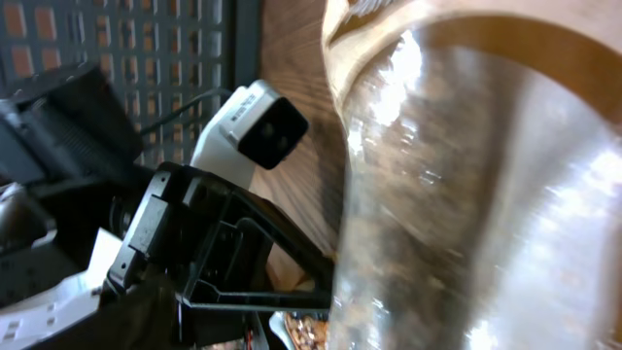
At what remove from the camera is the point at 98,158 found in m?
0.192

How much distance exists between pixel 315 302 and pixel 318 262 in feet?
0.058

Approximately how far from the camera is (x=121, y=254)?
153 millimetres

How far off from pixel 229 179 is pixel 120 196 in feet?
0.251

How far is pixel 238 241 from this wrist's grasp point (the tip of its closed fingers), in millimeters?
77

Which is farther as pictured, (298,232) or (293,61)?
(293,61)

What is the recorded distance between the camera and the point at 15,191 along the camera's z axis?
0.191 meters

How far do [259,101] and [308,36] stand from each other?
0.282ft

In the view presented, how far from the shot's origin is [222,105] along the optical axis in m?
0.396

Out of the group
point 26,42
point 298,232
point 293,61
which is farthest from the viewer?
point 26,42

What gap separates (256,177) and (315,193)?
0.194 m

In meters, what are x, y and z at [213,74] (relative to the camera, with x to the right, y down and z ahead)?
(-0.114, -0.121, 0.380)

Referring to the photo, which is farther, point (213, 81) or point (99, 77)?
point (213, 81)

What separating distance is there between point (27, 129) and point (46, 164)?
24 mm

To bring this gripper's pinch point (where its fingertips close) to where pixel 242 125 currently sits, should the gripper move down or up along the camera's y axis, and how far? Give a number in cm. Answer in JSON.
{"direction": "up", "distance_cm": 6.3}

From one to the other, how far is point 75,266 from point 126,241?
3.51 inches

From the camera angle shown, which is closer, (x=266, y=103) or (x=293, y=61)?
(x=266, y=103)

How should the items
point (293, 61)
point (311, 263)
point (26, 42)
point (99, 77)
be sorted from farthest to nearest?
point (26, 42) > point (293, 61) > point (99, 77) > point (311, 263)

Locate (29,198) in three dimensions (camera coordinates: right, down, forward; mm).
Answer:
(-173, 15, 193)

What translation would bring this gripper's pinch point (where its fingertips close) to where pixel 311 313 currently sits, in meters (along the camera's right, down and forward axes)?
(0.002, 0.032, 0.057)

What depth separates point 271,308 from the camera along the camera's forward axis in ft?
0.491

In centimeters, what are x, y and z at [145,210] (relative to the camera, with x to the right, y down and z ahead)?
(-8.1, 1.8, 15.7)

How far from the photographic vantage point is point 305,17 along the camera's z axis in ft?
0.798

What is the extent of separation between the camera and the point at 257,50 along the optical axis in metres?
0.386

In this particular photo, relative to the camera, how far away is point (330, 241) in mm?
214

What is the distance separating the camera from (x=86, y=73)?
0.183m
